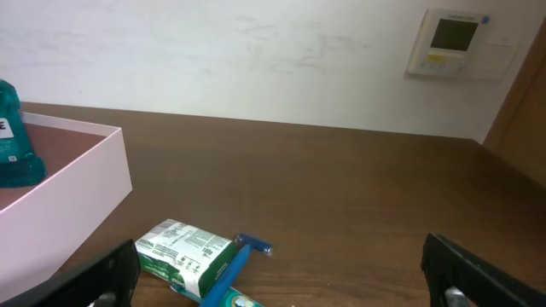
Prompt: What's the depth of the bottle located at column 13, row 136 in this frame?
Options: 1.022 meters | 0.315 meters | 0.567 meters
Response: 0.315 meters

Prompt: In this photo, does the container located at column 77, row 184 lie less than 0.11 meters from the point the shot was taken from?
Options: Yes | No
Response: No

Prompt: Work out whether the spot at column 429, row 249 or the spot at column 366, row 22 is the more distant one.
Options: the spot at column 366, row 22 | the spot at column 429, row 249
Response: the spot at column 366, row 22

Prompt: camera to the spot at column 494, row 217 longer than camera to the spot at column 146, row 258?
Options: Yes | No
Response: Yes

